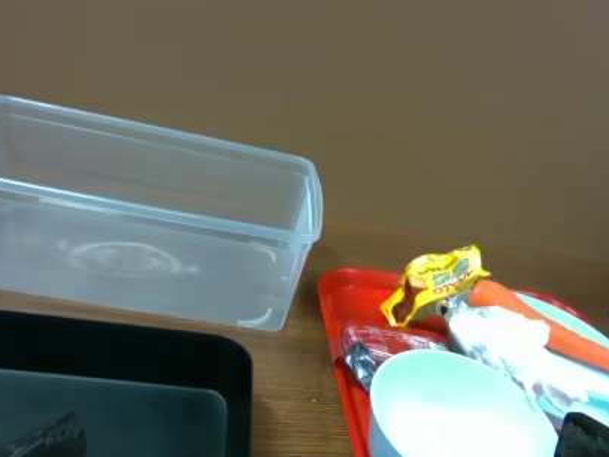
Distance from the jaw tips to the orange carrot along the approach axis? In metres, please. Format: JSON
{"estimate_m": 0.305}

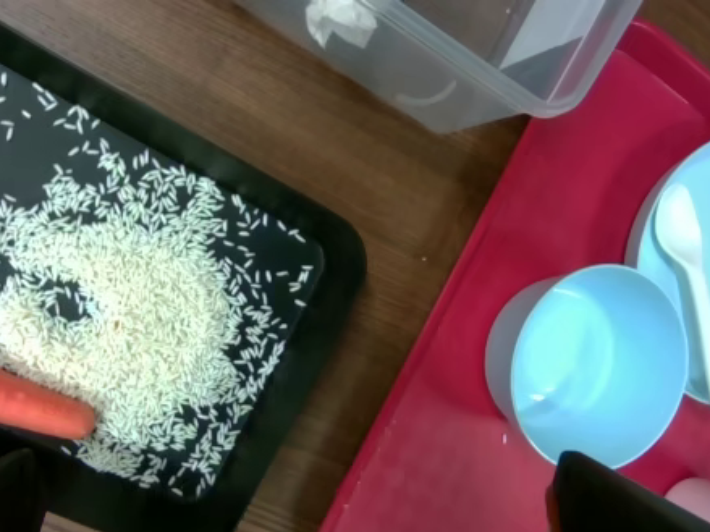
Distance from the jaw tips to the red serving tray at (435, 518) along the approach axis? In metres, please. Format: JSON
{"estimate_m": 0.163}

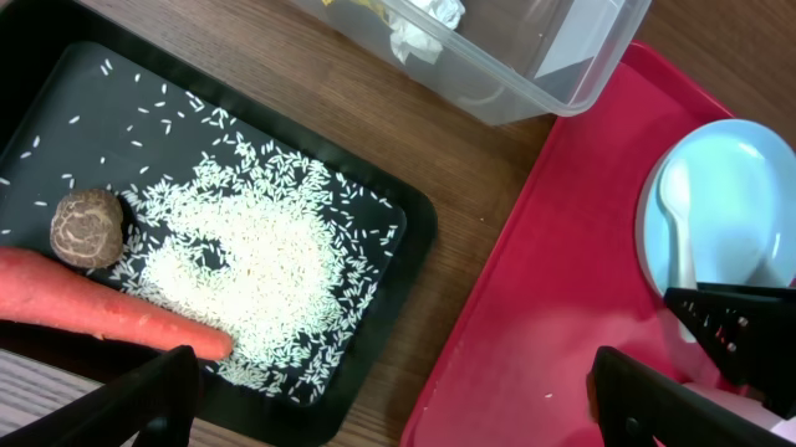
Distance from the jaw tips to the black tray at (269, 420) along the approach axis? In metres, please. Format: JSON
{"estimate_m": 0.120}

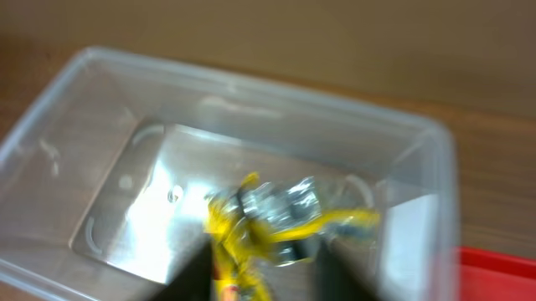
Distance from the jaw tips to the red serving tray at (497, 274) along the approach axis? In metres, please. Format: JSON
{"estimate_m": 0.095}

